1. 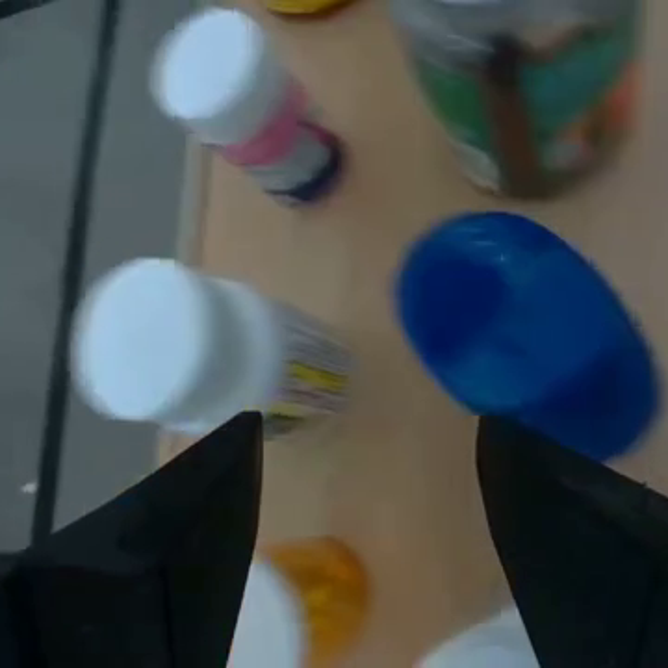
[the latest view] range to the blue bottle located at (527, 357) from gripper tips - 1.3 inches
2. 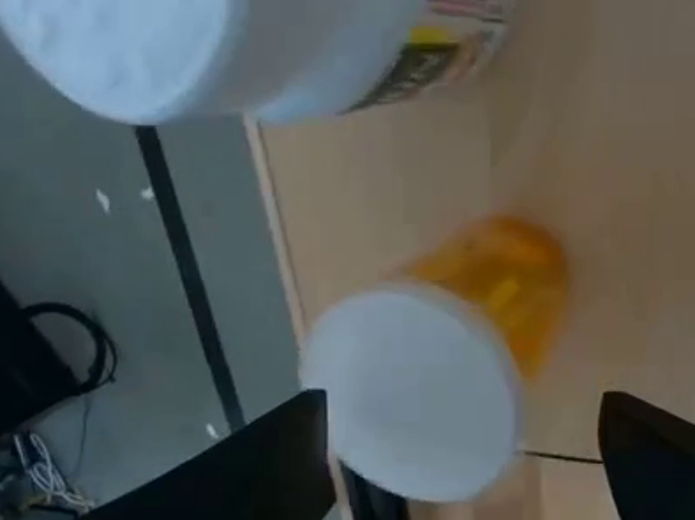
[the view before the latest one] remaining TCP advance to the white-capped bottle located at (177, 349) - 1.8 inches
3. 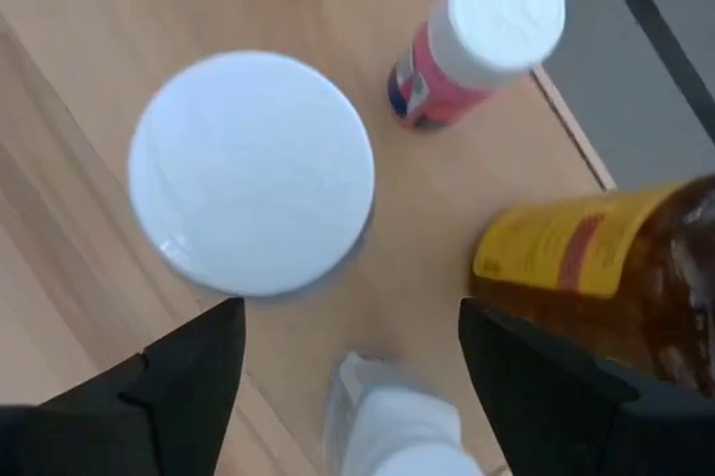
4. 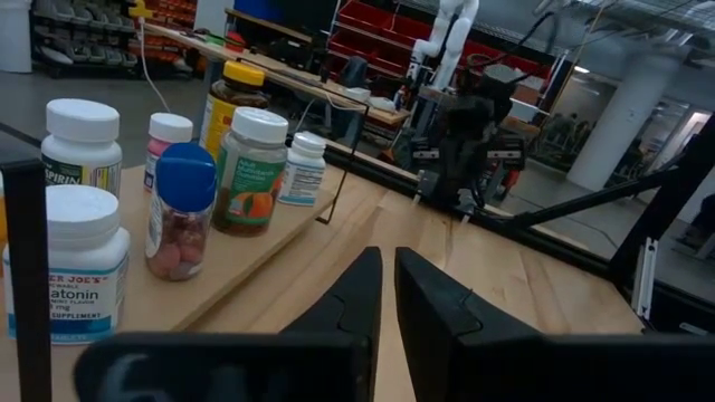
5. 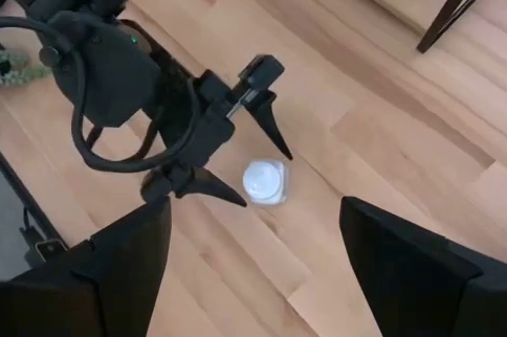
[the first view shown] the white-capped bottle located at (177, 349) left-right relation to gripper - left
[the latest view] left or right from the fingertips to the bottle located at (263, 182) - right
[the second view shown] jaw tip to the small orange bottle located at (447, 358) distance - 0.7 inches
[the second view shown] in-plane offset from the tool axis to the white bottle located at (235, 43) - 1.2 inches left / 2.5 inches up
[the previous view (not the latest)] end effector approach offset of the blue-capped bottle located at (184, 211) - 5.2 inches
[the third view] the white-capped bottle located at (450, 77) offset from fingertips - 1.4 inches right / 2.2 inches up / 2.5 inches forward
